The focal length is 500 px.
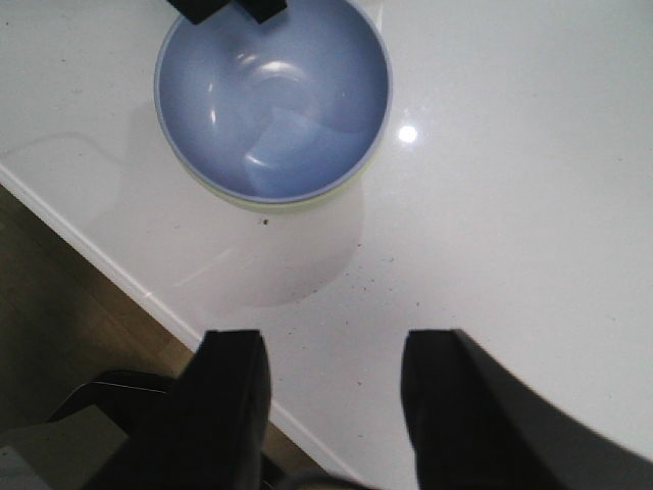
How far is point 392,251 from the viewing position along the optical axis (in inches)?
13.12

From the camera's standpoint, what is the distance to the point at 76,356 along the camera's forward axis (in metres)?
1.040

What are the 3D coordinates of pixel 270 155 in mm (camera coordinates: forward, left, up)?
(339, 35, 52)

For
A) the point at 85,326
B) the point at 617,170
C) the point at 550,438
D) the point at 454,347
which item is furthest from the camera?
the point at 85,326

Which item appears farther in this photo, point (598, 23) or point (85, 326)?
point (85, 326)

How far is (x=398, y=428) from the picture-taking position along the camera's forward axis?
295 millimetres

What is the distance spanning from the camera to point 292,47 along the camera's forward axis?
336 mm

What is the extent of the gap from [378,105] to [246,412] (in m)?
0.246

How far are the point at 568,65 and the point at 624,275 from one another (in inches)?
6.53

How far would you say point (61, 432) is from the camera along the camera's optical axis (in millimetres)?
733

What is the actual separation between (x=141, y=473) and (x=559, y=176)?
348 mm

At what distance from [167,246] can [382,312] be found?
14.7 cm

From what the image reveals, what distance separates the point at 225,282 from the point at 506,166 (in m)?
0.210

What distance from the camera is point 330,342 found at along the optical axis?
12.29 inches

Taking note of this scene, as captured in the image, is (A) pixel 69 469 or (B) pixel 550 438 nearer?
(B) pixel 550 438

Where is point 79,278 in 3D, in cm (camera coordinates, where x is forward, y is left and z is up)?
(110.0, 53.0, -9.8)

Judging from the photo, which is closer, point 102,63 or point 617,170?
point 617,170

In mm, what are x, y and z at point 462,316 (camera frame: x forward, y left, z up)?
(318, -88, -53)

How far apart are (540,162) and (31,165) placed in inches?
14.06

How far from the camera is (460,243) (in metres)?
0.335

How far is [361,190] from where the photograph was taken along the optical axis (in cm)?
34.9

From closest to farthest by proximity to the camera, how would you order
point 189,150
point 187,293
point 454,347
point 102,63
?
1. point 454,347
2. point 189,150
3. point 187,293
4. point 102,63

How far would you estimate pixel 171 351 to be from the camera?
1.041 metres
